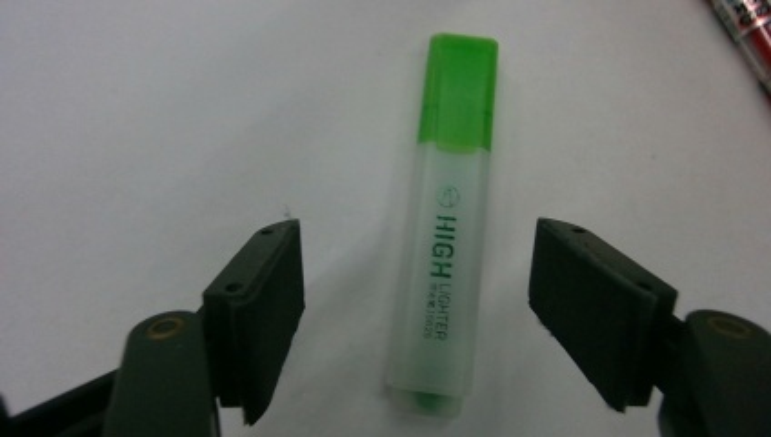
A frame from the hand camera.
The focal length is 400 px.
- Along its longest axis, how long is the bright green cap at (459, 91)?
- I'd put the bright green cap at (459, 91) at 0.040 m.
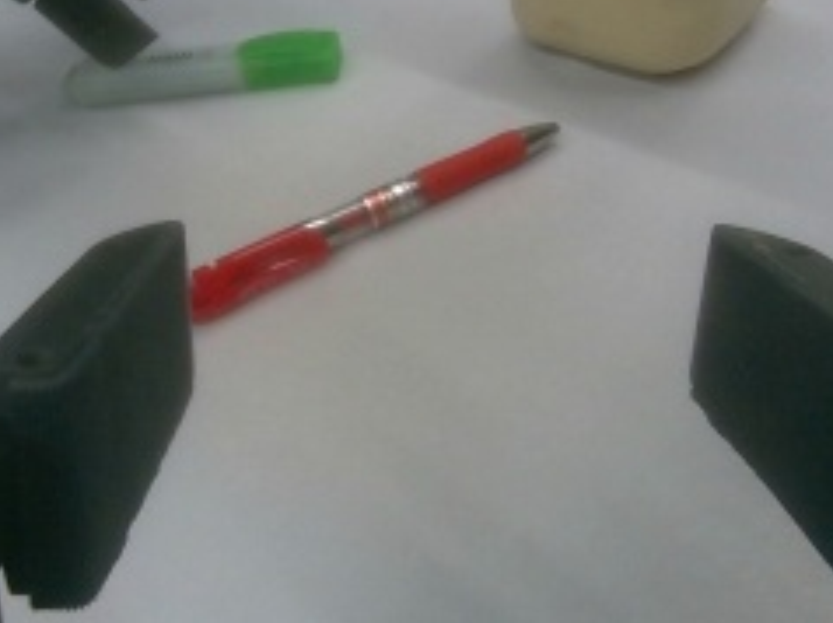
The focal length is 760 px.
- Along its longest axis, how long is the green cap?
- I'd put the green cap at 0.043 m.
